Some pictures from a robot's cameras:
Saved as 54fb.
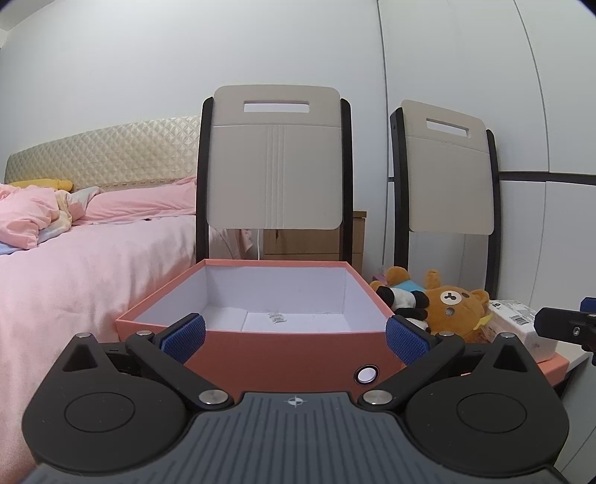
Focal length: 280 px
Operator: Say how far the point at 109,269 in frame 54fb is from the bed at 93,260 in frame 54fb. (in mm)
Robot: 30 mm
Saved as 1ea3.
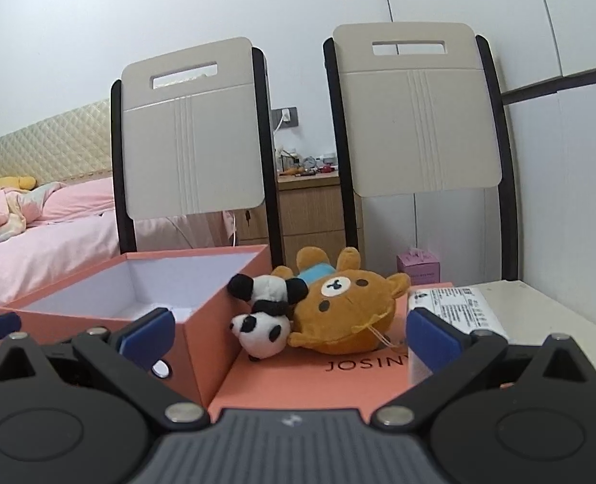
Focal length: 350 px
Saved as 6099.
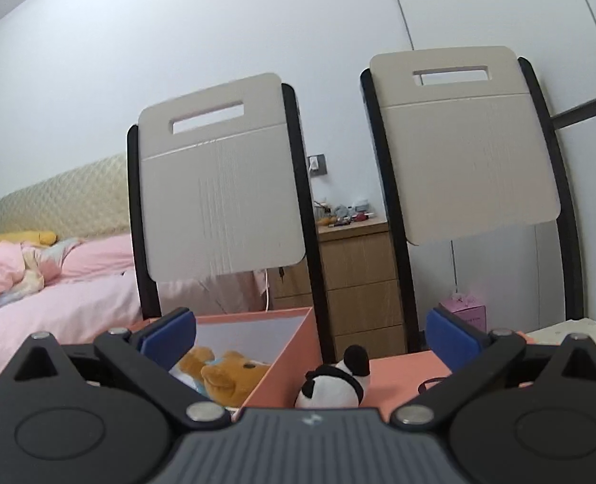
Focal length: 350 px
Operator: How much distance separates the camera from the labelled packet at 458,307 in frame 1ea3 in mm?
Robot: 322 mm
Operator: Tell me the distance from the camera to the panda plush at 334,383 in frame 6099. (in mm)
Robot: 320 mm
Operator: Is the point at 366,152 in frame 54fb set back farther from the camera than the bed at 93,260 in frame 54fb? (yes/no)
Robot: Yes
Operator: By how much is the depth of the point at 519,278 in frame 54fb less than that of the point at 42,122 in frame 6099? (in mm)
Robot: 1021 mm
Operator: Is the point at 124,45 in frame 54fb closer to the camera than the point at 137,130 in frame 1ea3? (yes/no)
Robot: No
